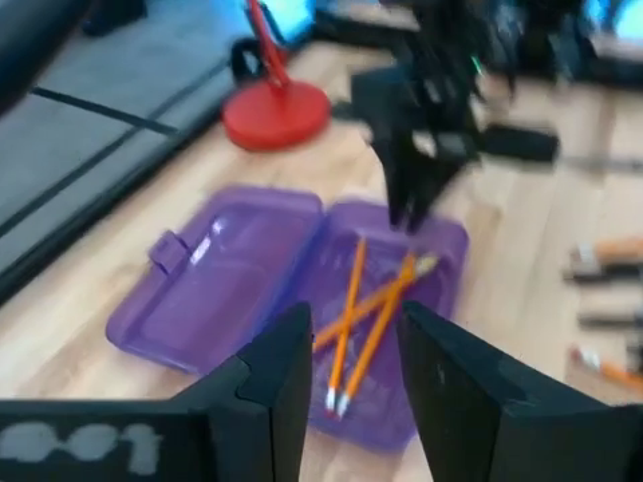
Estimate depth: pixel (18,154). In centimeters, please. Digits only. 213.8
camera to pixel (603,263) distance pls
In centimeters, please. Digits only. 40.8
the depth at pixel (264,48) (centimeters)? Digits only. 56.2
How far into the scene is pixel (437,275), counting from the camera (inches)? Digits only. 16.1
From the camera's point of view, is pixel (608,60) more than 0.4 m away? yes
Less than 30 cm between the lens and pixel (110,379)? no
